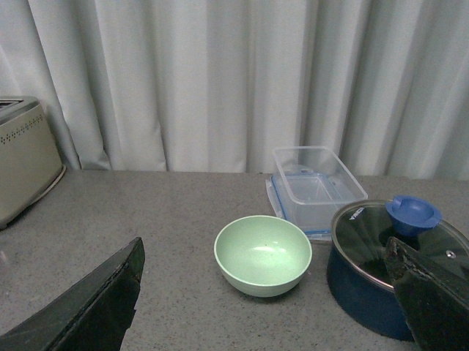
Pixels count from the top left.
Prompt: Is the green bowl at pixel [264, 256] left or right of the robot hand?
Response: right

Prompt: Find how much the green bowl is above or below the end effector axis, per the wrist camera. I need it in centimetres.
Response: 26.1 down

